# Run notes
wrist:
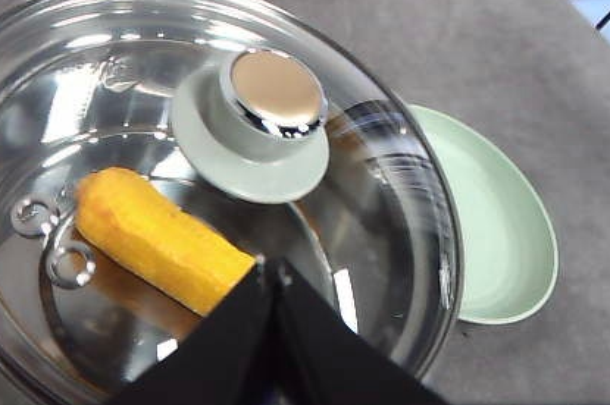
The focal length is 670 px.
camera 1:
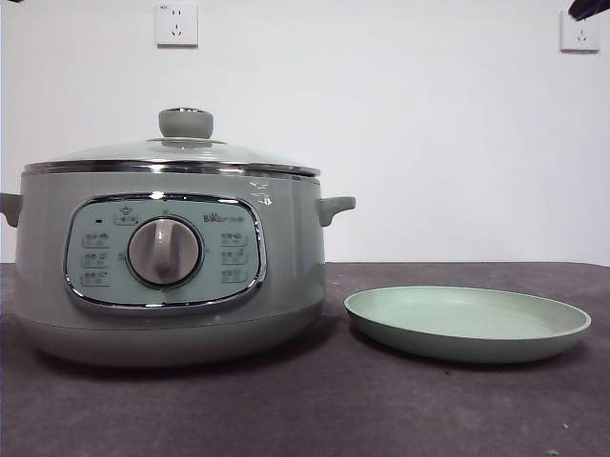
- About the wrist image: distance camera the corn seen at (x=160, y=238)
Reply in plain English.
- Estimated at 329mm.
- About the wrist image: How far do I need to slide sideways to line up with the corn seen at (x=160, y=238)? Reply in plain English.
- That's 55mm left.
